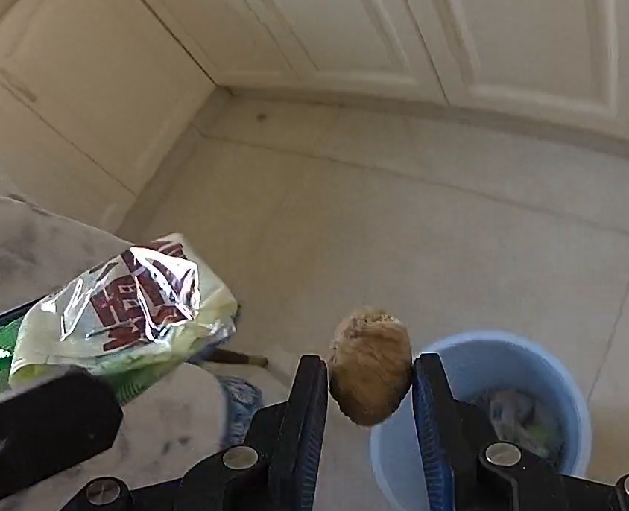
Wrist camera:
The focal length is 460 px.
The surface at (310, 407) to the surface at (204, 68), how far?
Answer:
135.1 cm
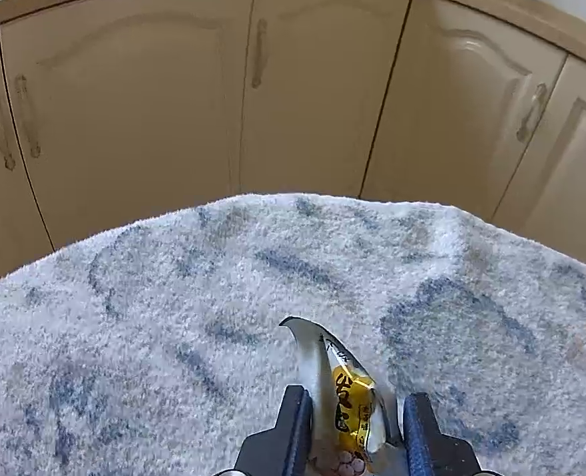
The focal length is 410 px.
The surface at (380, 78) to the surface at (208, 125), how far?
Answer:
44.7 cm
